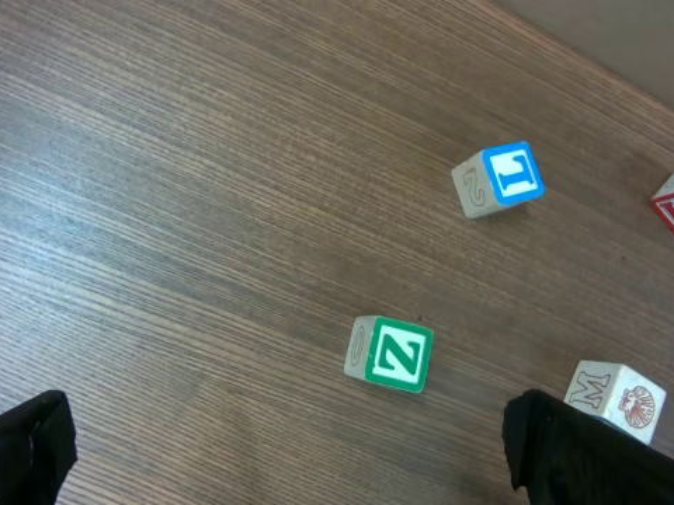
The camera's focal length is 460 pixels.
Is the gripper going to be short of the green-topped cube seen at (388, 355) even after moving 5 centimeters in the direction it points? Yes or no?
Yes.

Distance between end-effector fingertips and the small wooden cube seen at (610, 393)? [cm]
Approx. 21.3 centimeters.

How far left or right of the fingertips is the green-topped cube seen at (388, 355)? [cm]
Right 4.2 centimeters.

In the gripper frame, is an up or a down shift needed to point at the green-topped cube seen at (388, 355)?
Down.

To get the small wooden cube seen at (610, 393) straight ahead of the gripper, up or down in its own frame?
Down.

